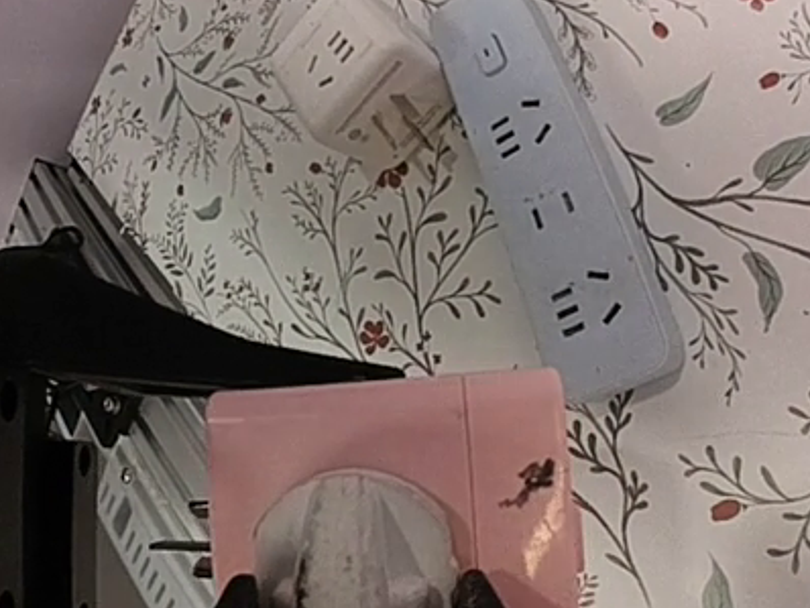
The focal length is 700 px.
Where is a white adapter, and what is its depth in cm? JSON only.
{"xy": [357, 72], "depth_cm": 26.8}
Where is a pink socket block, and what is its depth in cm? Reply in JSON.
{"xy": [465, 438], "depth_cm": 10.4}
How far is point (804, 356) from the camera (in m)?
0.188
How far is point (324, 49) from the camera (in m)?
0.282
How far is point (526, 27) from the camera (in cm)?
25.3
